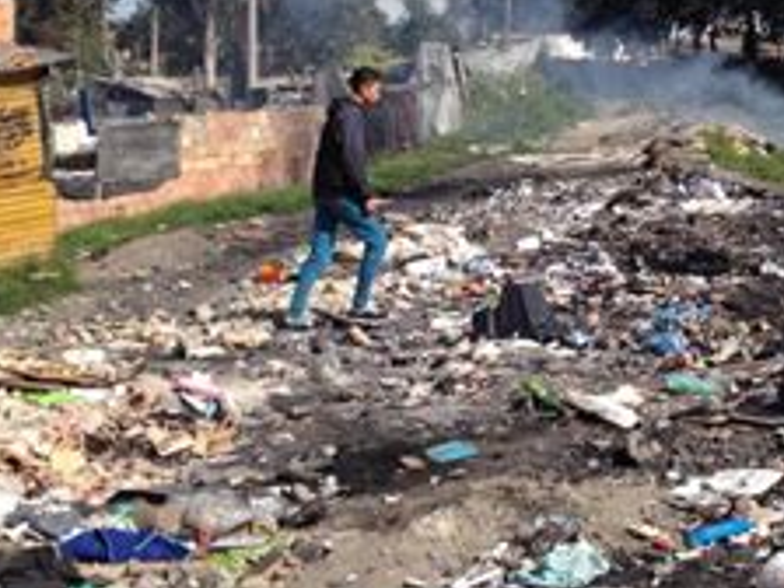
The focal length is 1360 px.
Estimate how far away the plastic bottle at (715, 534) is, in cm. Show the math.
Edges: (685, 541), (755, 523)
Real span ≈ 25.2 cm
Apparent span = √((755 - 685)² + (541 - 523)²) = 72 px
Depth = focal length × real span / apparent span = 1360 × 25.2 / 72 = 476.0 cm
